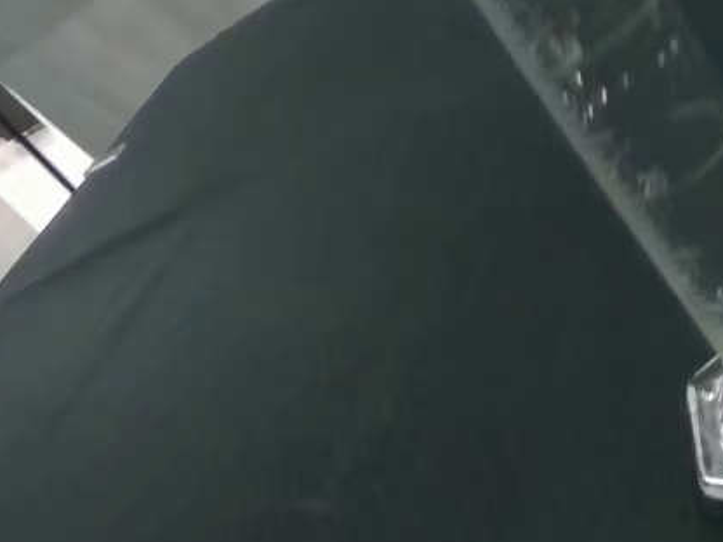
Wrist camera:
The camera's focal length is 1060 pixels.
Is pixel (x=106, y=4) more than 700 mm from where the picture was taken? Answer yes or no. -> Yes
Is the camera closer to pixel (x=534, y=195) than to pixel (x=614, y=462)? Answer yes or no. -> No
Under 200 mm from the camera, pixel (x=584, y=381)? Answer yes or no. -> No
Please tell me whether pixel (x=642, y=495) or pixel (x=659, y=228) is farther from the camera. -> Pixel (x=642, y=495)
